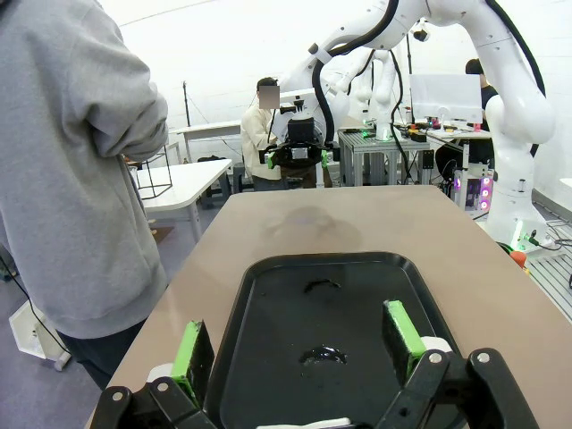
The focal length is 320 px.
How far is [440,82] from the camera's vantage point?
2167 millimetres

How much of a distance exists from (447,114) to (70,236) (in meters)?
2.588

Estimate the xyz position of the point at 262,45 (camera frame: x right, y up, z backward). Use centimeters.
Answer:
(-28.4, 203.5, -340.3)

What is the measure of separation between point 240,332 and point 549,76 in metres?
3.491

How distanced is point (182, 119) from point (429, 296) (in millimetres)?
3912

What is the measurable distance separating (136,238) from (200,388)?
422 millimetres

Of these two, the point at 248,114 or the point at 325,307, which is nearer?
the point at 325,307

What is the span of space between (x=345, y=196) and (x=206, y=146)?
2946 mm

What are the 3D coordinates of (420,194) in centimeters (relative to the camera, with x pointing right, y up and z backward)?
(35.2, 6.7, -80.3)

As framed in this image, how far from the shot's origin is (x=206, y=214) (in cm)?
317.1

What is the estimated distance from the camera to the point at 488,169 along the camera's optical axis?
2.523m

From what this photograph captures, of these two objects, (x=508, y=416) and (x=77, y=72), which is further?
(x=77, y=72)

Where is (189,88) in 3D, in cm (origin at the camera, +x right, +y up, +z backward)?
(-119.4, 159.9, -362.7)

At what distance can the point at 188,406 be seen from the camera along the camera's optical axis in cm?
8.5

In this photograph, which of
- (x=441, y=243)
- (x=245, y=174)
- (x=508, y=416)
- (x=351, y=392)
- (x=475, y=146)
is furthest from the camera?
(x=245, y=174)

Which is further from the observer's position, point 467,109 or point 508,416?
point 467,109

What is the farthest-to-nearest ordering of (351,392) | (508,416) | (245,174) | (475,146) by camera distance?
(245,174), (475,146), (351,392), (508,416)

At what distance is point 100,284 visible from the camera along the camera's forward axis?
41.7 centimetres

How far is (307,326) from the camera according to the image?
0.390 meters

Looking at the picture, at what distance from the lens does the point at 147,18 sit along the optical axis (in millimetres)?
3330

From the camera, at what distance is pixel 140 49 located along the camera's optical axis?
3491 mm

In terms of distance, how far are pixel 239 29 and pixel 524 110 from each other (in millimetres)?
3612

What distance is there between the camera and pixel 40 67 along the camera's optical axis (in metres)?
0.294
